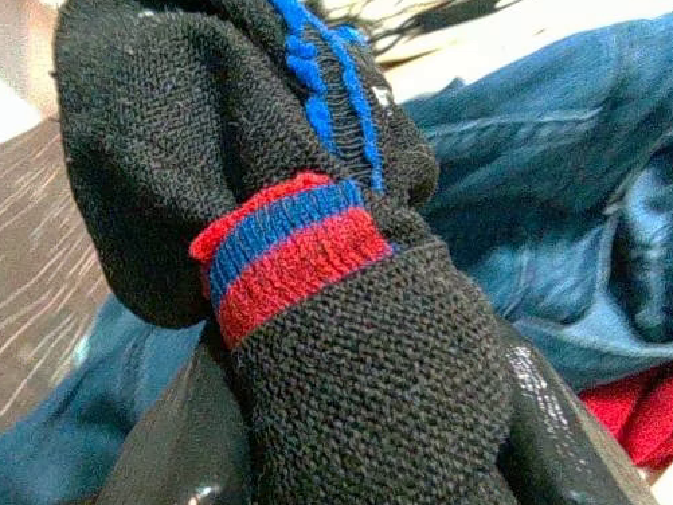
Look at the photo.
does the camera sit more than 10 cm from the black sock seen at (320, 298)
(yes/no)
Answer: No
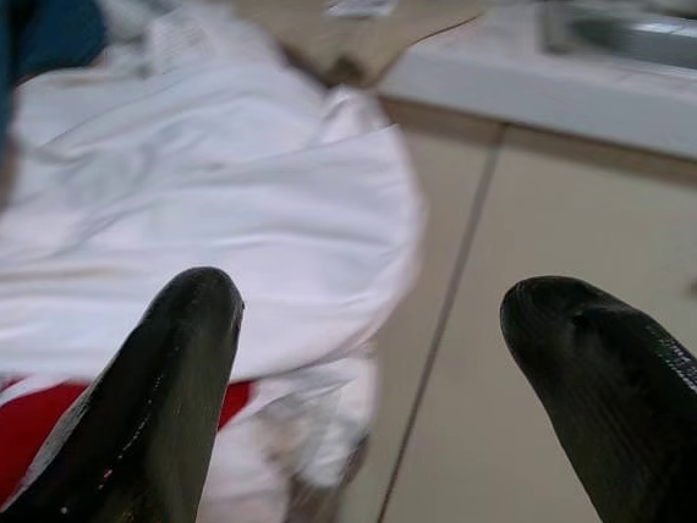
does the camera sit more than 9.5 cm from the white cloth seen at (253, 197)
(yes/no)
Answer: Yes
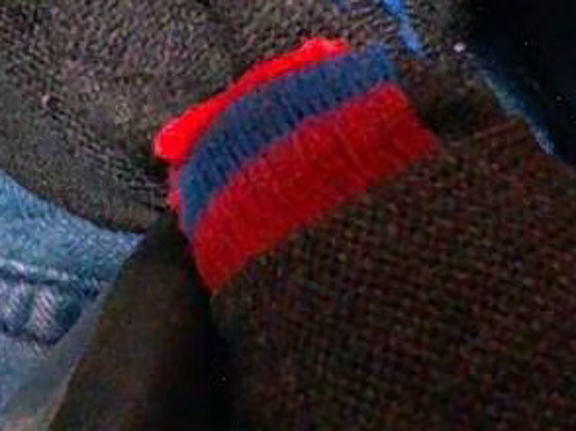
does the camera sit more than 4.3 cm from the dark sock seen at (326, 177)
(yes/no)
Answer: Yes
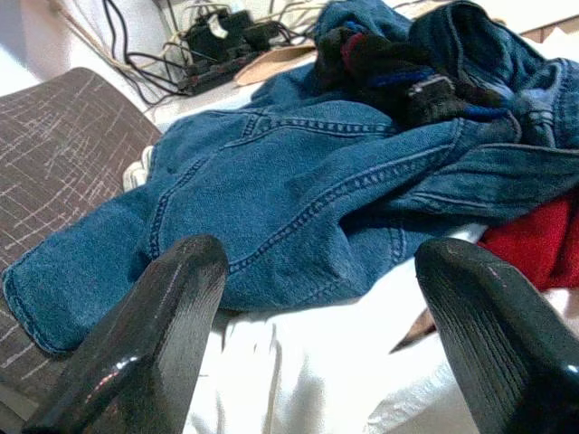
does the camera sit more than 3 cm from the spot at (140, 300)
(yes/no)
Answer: Yes
